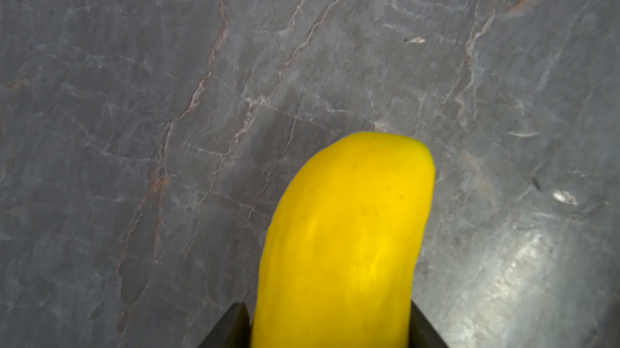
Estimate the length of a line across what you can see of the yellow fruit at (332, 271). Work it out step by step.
Actual span ≈ 4.7 cm
Edge pixels: (260, 261), (411, 283)
Apparent span = √((411 − 260)² + (283 − 261)²) = 153 px
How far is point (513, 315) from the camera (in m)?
0.109
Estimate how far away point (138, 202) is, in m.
0.126
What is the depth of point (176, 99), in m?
0.124
